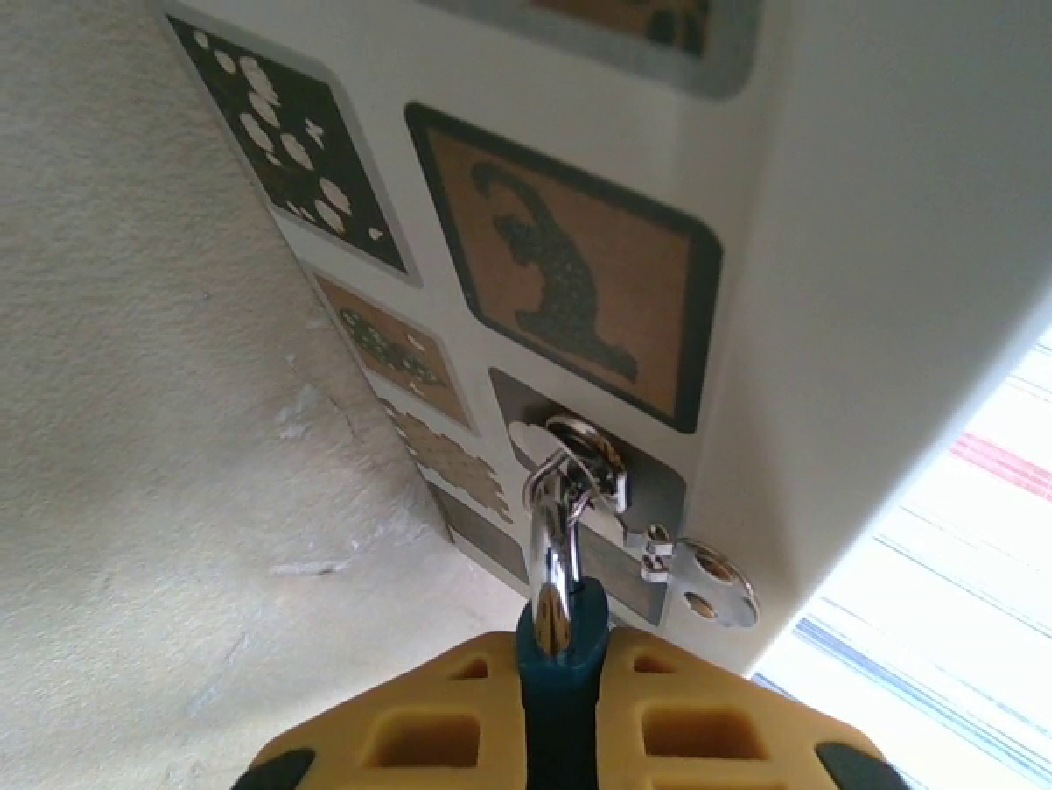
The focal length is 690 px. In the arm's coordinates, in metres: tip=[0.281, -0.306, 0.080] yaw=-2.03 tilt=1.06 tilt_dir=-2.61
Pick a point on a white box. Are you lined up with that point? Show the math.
White box: pixel (876, 261)
Spot straight below the gripper: (253, 452)
Offset right in the image ≈ 0.016 m
Offset up in the image ≈ 0.067 m
Image right, in the arm's axes = (cos(yaw), sin(yaw)) = (cos(-2.03), sin(-2.03)) = (-0.443, -0.896)
Image up, in the arm's axes = (-sin(yaw), cos(yaw)) = (0.896, -0.443)
Move = offset right · image right + offset up · image up = 0.016 · (-0.443, -0.896) + 0.067 · (0.896, -0.443) = (0.053, -0.044) m
New position = tip + move = (0.281, -0.306) + (0.053, -0.044) = (0.334, -0.350) m
Length of the move = √(0.053² + (-0.044)²) = 0.069 m
Lined up (within 0.02 m)? 0.069 ≥ 0.02, so no
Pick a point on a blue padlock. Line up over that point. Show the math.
Blue padlock: pixel (562, 738)
Spot straight below the gripper: (253, 452)
Offset right in the image ≈ -0.009 m (measured in the arm's xy plane; from this camera angle, the point appears right of the landing spot)
Offset up in the image ≈ 0.012 m (measured in the arm's xy plane; from this camera angle, the point appears below the landing spot)
Image right, in the arm's axes = (cos(yaw), sin(yaw)) = (cos(-2.03), sin(-2.03)) = (-0.443, -0.896)
Image up, in the arm's axes = (-sin(yaw), cos(yaw)) = (0.896, -0.443)
Move = offset right · image right + offset up · image up = -0.009 · (-0.443, -0.896) + 0.012 · (0.896, -0.443) = (0.015, 0.003) m
New position = tip + move = (0.281, -0.306) + (0.015, 0.003) = (0.296, -0.303) m
Length of the move = √(0.015² + 0.003²) = 0.015 m
Lined up before the move (within 0.02 m)? 0.015 < 0.02, so yes
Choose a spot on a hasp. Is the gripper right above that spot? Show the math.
Hasp: pixel (694, 578)
Spot straight below the gripper: (253, 452)
Offset right in the image ≈ 0.020 m
Offset up in the image ≈ 0.002 m
Image right, in the arm's axes = (cos(yaw), sin(yaw)) = (cos(-2.03), sin(-2.03)) = (-0.443, -0.896)
Image up, in the arm's axes = (-sin(yaw), cos(yaw)) = (0.896, -0.443)
Move = offset right · image right + offset up · image up = 0.020 · (-0.443, -0.896) + 0.002 · (0.896, -0.443) = (-0.007, -0.019) m
New position = tip + move = (0.281, -0.306) + (-0.007, -0.019) = (0.274, -0.325) m
Length of the move = √((-0.007)² + (-0.019)²) = 0.02025 m
Lined up (within 0.02 m)? 0.02025 ≥ 0.02, so no
